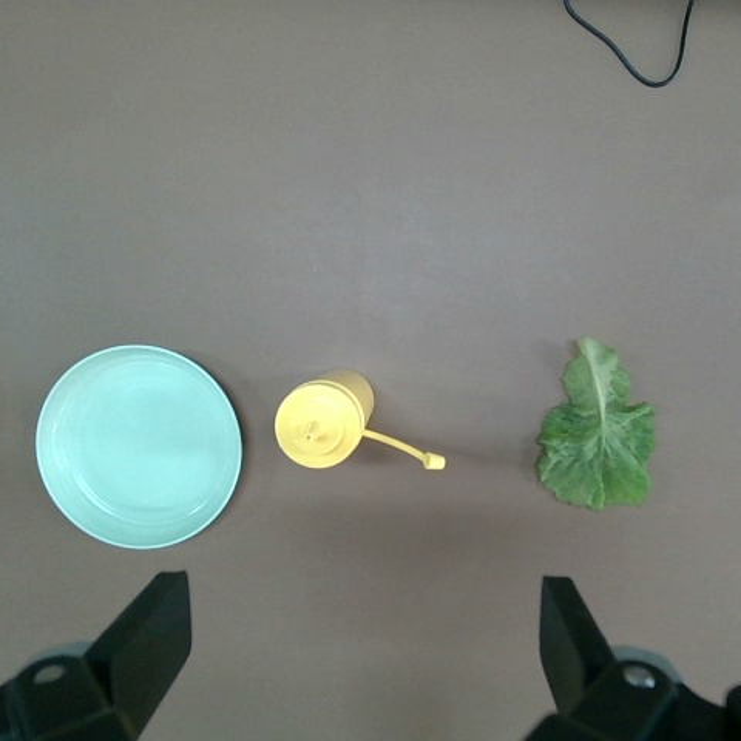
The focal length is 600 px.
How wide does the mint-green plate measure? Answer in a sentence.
From the image, the width of the mint-green plate is estimated at 19.7 centimetres.
